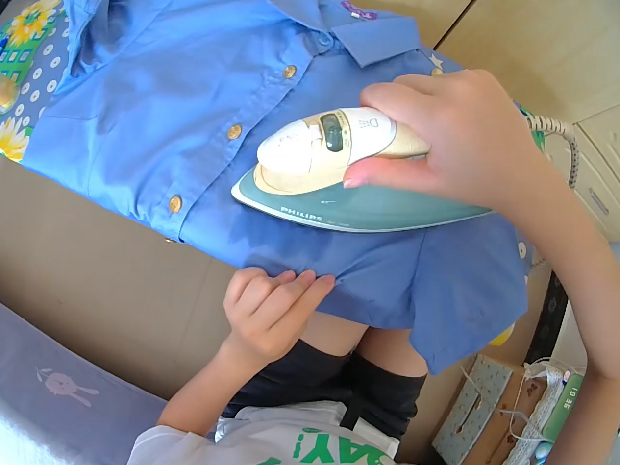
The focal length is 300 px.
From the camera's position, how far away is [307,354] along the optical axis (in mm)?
396

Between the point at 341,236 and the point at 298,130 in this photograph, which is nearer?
the point at 298,130

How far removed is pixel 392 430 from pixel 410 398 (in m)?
0.057

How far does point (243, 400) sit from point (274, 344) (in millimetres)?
248

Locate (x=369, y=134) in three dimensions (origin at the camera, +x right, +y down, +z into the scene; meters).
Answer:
(0.034, -0.053, 0.158)

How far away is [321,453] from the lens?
26.3 centimetres

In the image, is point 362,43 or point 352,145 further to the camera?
point 362,43

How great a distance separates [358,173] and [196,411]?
32.3 cm

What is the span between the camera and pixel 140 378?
2.358ft

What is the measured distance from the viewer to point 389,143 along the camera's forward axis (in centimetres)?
16.0

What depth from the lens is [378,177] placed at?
0.535 feet

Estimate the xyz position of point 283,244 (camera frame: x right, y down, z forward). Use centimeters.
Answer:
(-2.3, 1.0, 25.8)

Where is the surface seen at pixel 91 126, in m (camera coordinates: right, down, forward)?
(-0.204, -0.108, 0.221)

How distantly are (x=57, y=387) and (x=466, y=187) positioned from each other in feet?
2.429

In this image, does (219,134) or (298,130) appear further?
(219,134)

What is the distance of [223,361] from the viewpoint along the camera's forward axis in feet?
0.939

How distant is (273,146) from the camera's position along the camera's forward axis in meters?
0.170

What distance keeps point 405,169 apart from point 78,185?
0.947 feet

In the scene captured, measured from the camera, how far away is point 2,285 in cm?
63.5

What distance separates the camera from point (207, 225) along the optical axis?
251 millimetres

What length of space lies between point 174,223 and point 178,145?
0.235 feet
